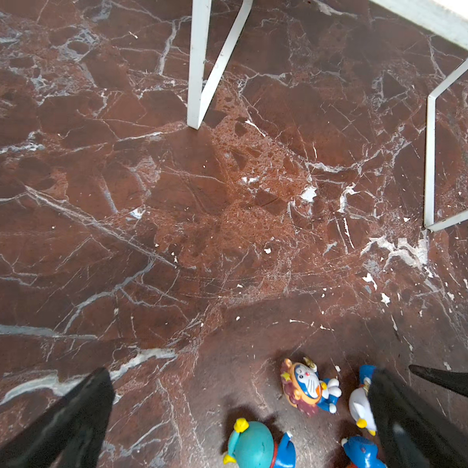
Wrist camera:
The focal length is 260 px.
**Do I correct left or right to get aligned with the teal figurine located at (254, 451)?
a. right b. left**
a

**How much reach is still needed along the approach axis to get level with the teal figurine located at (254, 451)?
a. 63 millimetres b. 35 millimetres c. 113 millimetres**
b

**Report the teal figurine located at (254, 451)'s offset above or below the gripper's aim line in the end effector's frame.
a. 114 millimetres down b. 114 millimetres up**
a

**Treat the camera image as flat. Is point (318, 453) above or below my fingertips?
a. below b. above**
a

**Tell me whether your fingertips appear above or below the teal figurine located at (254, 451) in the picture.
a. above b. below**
a

